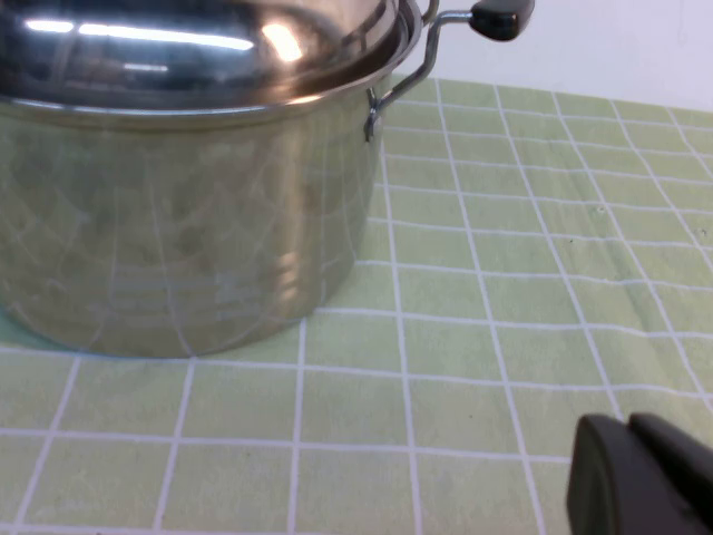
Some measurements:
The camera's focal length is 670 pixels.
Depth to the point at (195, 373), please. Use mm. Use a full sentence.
Measured from the camera, the point at (195, 373) is 297 mm away.
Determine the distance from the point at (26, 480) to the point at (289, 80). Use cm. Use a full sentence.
The distance from the point at (26, 480) to the point at (289, 80) is 17.4 cm.
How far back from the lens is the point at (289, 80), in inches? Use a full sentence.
Along the camera's viewing axis, the point at (289, 80) is 9.1 in out.
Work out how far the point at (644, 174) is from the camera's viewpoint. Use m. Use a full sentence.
The distance from the camera to the point at (644, 174) is 0.473 m.
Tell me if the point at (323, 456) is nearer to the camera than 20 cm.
no
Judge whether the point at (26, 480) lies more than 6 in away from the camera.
yes
